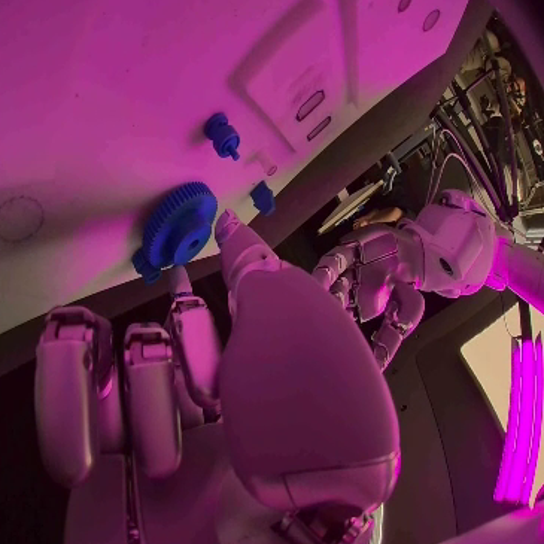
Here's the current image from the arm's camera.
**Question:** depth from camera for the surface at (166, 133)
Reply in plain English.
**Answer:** Roughly 0.078 m.

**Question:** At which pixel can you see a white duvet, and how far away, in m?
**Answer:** No white duvet in view, so I can't say.

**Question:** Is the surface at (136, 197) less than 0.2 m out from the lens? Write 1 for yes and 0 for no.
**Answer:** 1

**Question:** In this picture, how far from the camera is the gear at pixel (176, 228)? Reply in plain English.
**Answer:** Close to 0.122 m.

